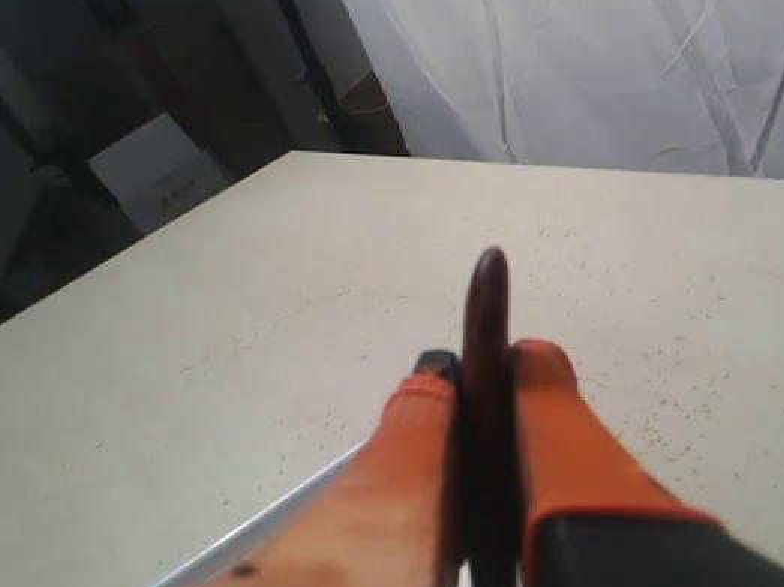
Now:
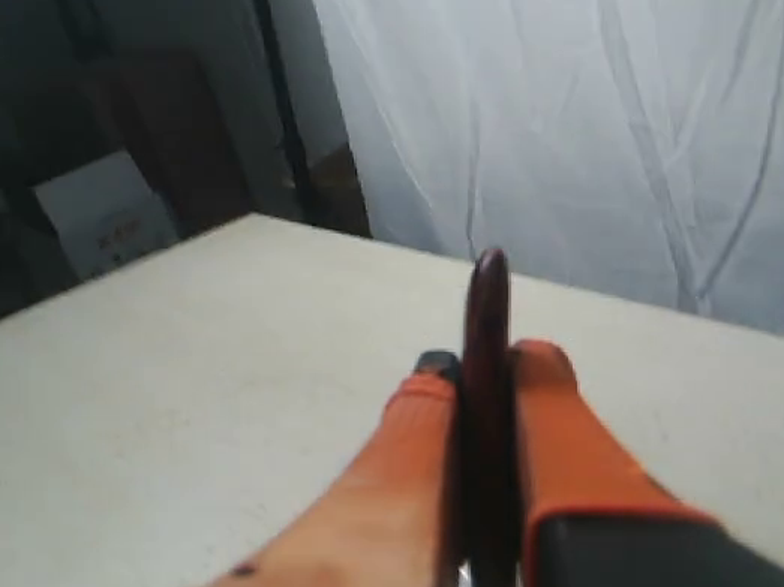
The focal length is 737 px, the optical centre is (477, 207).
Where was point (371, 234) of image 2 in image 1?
[407, 151]
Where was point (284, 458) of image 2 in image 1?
[339, 372]
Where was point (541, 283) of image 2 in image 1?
[579, 172]
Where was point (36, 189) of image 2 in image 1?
[90, 162]
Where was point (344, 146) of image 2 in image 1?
[369, 73]
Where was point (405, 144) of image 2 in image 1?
[426, 56]
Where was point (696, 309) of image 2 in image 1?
[745, 176]
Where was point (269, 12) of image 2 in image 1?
out of view
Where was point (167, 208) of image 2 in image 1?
[216, 163]
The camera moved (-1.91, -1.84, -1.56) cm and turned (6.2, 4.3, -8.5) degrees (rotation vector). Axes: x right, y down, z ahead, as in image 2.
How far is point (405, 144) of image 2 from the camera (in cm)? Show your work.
In image 1: (426, 56)
Lens distortion: small
Corrected for the turn = (426, 56) rotated by (-6.2, -4.3, 8.5) degrees = (388, 127)
Disparity in x = 388 − 405 = -17 px
Pixels from centre = 388 − 477 = -89 px
Depth = (focal length × move right − pixels from centre × move ahead) ÷ disparity = (737 × (-1.91) − (-89) × (-1.56)) ÷ (-17) = (-1407.67 − 138.84) ÷ (-17) = -1546.51 ÷ (-17) = 91.0 cm
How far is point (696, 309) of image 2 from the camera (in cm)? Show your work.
In image 1: (745, 176)
Lens distortion: small
Corrected for the turn = (745, 176) rotated by (-6.2, -4.3, 8.5) degrees = (681, 291)
Disparity in y = 291 − 309 = -18 px
Pixels from centre = 291 − 207 = 84 px
Depth = (focal length × move down − pixels from centre × move ahead) ÷ disparity = (737 × (-1.84) − 84 × (-1.56)) ÷ (-18) = (-1356.08 − (-131.04)) ÷ (-18) = -1225.04 ÷ (-18) = 68.1 cm
